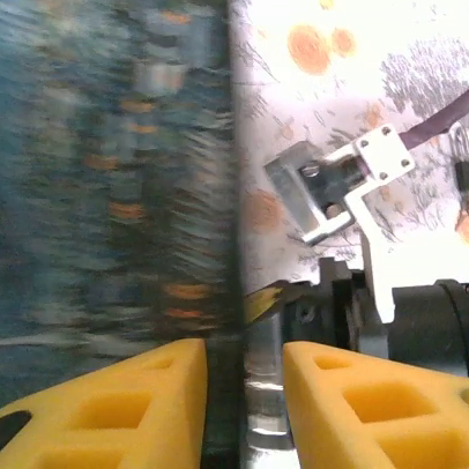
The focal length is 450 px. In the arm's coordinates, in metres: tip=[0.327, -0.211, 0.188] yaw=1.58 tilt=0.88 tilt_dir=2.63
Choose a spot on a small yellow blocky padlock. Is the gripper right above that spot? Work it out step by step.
Small yellow blocky padlock: pixel (263, 302)
Going straight down, the gripper lands at: (265, 357)
Error right in the picture ≈ 0.057 m
Error up in the picture ≈ 0.016 m
Picture right, in the arm's axes = (cos(yaw), sin(yaw)) = (cos(1.58), sin(1.58)) = (-0.009, 1.000)
Picture up, in the arm's axes = (-sin(yaw), cos(yaw)) = (-1.000, -0.009)
Move = error right × picture right + error up × picture up = 0.057 × (-0.009, 1.000) + 0.016 × (-1.000, -0.009) = (-0.017, 0.057) m
Target = tip + move = (0.327, -0.211) + (-0.017, 0.057) = (0.310, -0.154) m
Distance to move = √((-0.017)² + 0.057²) = 0.059 m
Lined up (within 0.02 m)? 0.059 ≥ 0.02, so no
